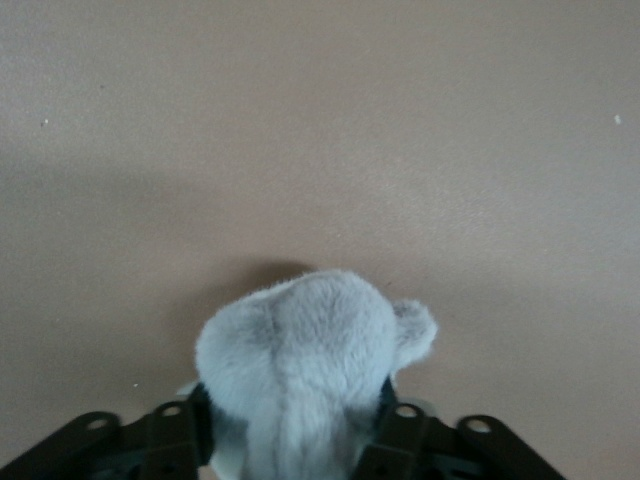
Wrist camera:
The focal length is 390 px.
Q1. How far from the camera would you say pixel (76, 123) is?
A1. 0.150 meters.

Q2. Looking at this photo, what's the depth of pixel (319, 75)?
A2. 0.167 meters.

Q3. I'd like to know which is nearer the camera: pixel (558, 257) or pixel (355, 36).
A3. Pixel (355, 36).

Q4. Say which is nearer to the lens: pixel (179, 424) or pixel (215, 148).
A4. Pixel (179, 424).

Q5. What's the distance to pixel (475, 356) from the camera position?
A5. 0.200 meters.

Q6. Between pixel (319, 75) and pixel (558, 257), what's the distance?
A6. 0.154 meters.

